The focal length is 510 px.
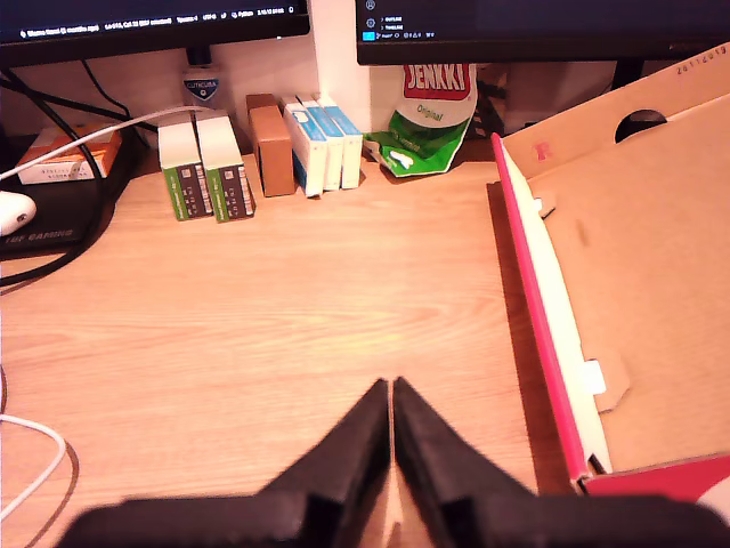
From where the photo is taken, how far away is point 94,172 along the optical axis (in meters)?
0.472

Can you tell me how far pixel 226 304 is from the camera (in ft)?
1.167

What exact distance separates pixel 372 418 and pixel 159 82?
54.4 cm

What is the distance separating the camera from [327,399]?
0.931ft

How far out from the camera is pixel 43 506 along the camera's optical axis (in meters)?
0.235

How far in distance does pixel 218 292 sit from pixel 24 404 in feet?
0.426

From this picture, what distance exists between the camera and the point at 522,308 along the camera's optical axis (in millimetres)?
344

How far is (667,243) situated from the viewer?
30.6cm

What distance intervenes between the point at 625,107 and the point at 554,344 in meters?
0.245

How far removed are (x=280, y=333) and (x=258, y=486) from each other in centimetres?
10.9

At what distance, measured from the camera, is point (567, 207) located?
0.388m

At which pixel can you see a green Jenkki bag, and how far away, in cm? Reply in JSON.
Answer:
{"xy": [428, 119], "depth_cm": 55.0}

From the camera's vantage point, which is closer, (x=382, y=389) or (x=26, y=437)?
(x=382, y=389)

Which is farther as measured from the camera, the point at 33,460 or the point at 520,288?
the point at 520,288

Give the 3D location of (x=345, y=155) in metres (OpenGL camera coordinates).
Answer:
(-0.031, 0.121, -0.484)

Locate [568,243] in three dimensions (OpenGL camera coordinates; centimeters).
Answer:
(13.3, 2.9, -36.1)

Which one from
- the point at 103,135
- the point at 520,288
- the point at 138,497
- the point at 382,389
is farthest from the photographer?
the point at 103,135

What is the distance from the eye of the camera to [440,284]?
36.8 centimetres
